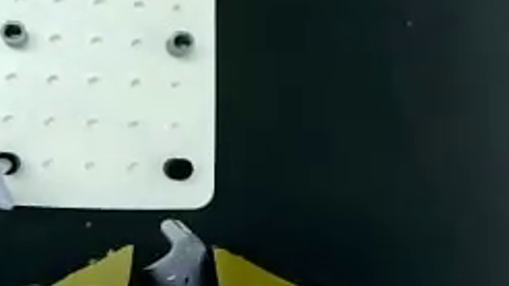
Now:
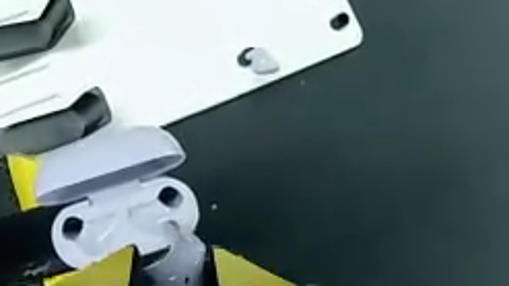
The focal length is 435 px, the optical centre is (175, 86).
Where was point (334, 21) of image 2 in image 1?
[172, 165]
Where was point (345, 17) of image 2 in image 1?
[188, 166]
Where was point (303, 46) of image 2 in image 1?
[101, 179]
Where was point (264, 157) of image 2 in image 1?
out of view
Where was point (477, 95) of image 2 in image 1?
out of view
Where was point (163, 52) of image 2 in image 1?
out of view
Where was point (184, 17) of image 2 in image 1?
out of view
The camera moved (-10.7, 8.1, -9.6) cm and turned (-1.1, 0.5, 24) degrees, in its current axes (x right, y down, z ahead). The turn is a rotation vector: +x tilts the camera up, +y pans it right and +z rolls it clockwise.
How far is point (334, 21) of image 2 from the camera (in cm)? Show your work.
In image 1: (172, 165)
Lens distortion: too large to triangulate
Depth ≈ 29.9 cm
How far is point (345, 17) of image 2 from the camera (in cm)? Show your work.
In image 1: (188, 166)
Lens distortion: too large to triangulate
Depth ≈ 29.9 cm
